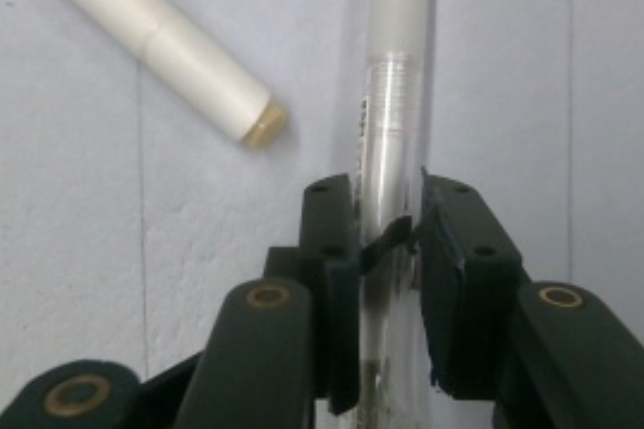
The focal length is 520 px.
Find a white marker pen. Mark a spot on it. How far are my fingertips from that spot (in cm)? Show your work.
Where the fingertips would meet: pixel (372, 248), depth ~ 10.8 cm
White marker pen: pixel (132, 13), depth ~ 10.8 cm
Ahead = object depth - fingertip depth = 10.8 - 10.8 = 0.0 cm
Right of the fingertips ~ -5.0 cm
Down from the fingertips ~ -4.9 cm
Total distance = sqrt(ahead**2 + right**2 + down**2) = sqrt(0.0**2 + (-5.0)**2 + (-4.9)**2) = 7.0 cm
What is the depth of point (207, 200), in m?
0.116
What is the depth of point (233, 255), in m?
0.116
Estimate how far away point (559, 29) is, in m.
0.109
